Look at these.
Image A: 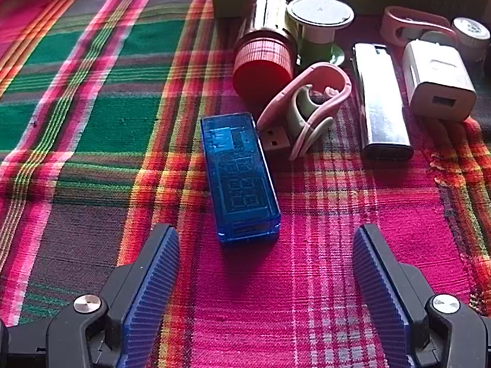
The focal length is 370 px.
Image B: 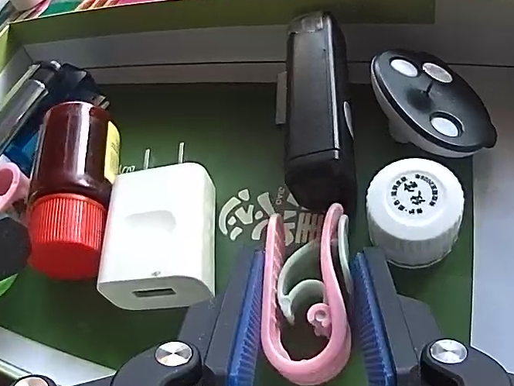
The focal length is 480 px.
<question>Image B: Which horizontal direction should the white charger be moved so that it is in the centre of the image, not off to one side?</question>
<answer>Right</answer>
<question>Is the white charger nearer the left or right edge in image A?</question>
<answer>Right</answer>
